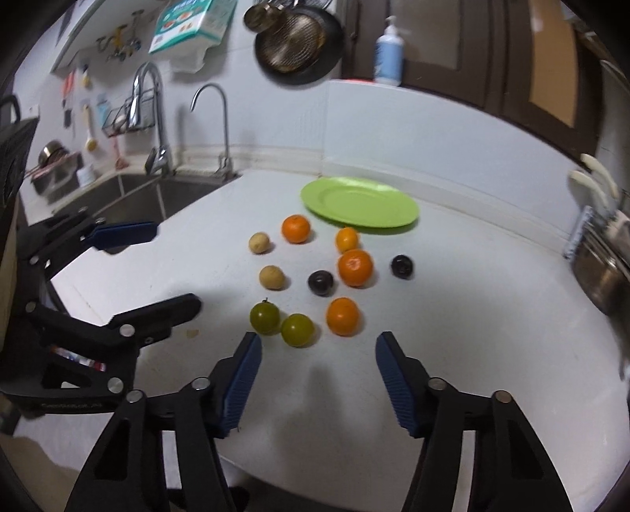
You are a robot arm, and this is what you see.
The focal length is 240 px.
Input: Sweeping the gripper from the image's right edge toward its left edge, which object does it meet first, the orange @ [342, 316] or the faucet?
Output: the orange
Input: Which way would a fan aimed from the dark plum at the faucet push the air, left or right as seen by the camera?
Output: left
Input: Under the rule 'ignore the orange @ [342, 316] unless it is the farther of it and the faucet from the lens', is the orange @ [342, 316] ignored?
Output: yes
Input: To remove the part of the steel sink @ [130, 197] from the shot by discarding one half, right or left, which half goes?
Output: left
